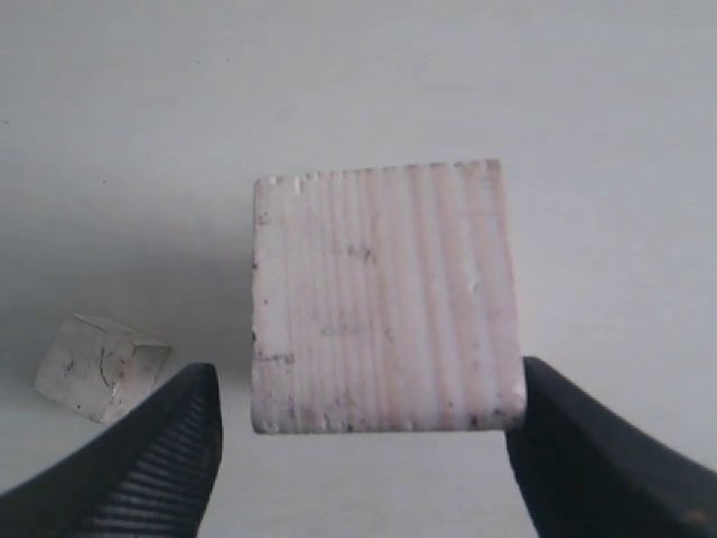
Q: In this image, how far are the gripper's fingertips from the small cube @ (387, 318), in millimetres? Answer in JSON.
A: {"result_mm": 28}
